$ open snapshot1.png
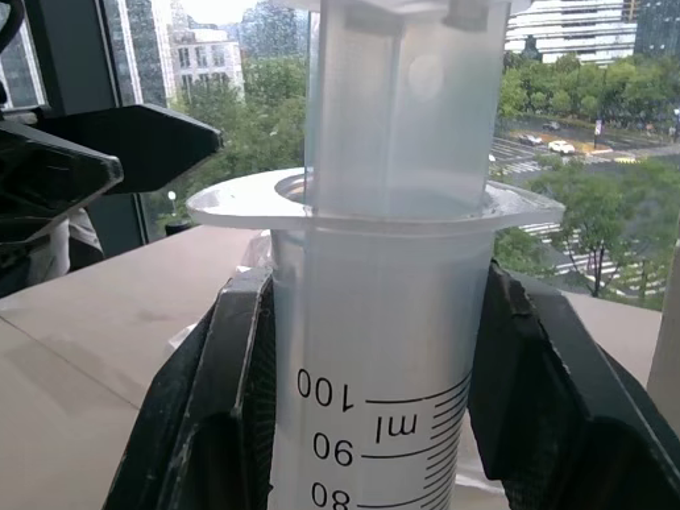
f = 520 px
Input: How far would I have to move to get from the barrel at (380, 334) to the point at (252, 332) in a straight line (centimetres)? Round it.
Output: 2 cm.
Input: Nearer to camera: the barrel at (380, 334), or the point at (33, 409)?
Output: The barrel at (380, 334).
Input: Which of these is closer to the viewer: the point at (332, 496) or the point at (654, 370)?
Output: The point at (332, 496).
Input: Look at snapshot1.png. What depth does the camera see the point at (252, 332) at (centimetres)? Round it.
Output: 7 cm.
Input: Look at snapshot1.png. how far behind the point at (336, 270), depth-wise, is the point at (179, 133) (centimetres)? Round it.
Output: 9 cm.
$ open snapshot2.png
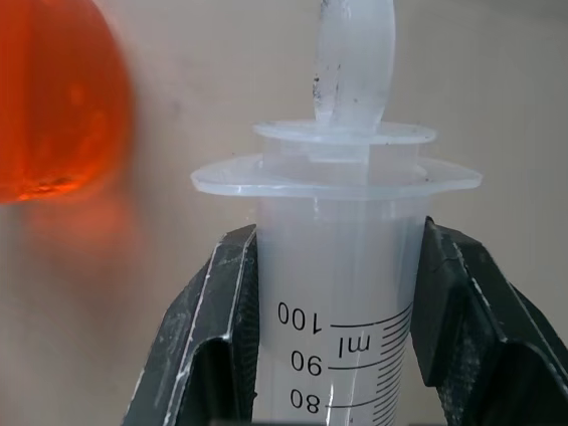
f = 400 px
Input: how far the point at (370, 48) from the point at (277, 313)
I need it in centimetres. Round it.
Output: 5 cm.
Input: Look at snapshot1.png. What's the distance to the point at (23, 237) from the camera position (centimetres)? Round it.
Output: 12 cm.
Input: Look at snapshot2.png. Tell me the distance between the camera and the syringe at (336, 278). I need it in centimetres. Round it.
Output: 8 cm.
